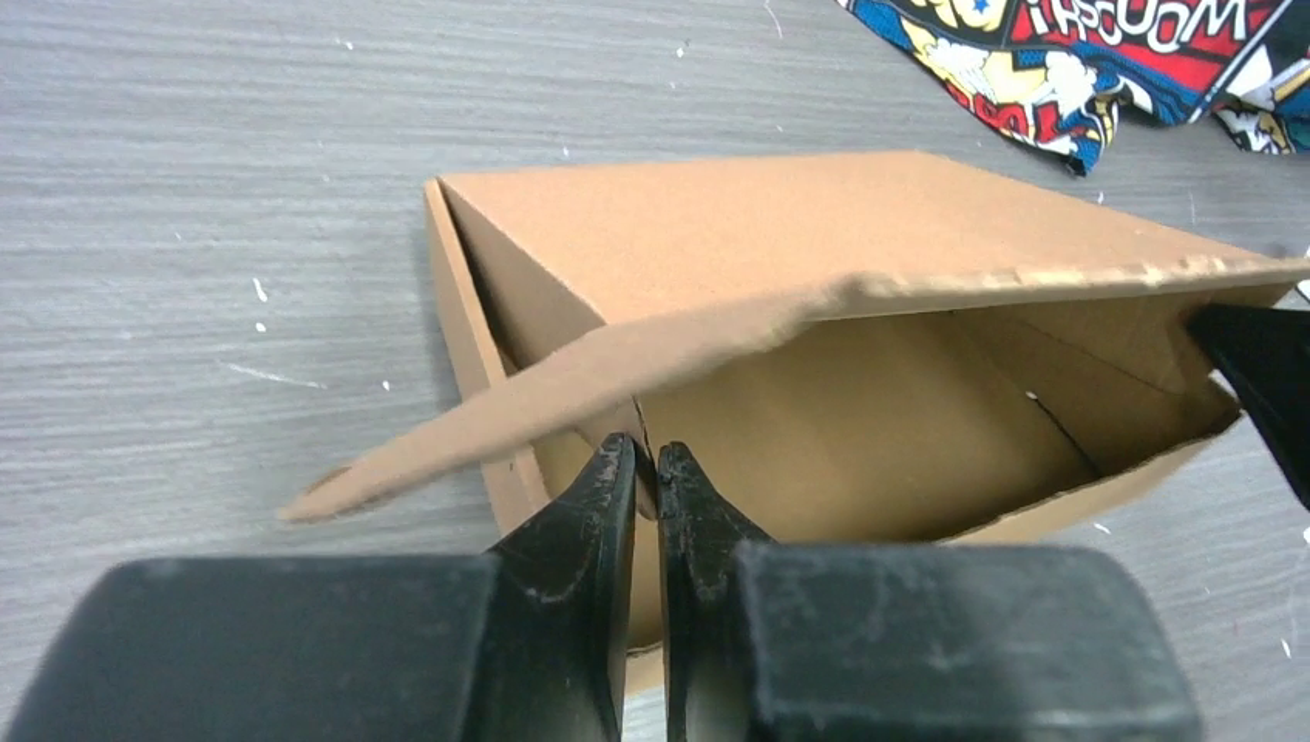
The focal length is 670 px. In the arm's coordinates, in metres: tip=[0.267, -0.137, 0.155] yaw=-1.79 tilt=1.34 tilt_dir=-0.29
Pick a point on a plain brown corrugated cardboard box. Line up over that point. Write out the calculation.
Plain brown corrugated cardboard box: pixel (1024, 416)
Going straight down, the gripper lands at: (543, 564)
Gap right in the picture ~ 0.229 m
Gap up in the picture ~ 0.077 m
Picture right, in the arm's axes = (cos(yaw), sin(yaw)) = (cos(-1.79), sin(-1.79)) = (-0.217, -0.976)
Picture up, in the arm's axes = (-sin(yaw), cos(yaw)) = (0.976, -0.217)
Move = gap right * picture right + gap up * picture up = 0.229 * (-0.217, -0.976) + 0.077 * (0.976, -0.217) = (0.025, -0.240) m
Target = tip + move = (0.267, -0.137) + (0.025, -0.240) = (0.292, -0.377) m
Length of the move = sqrt(0.025**2 + (-0.240)**2) = 0.241 m
Lined up already (within 0.02 m)? 0.241 >= 0.02, so no
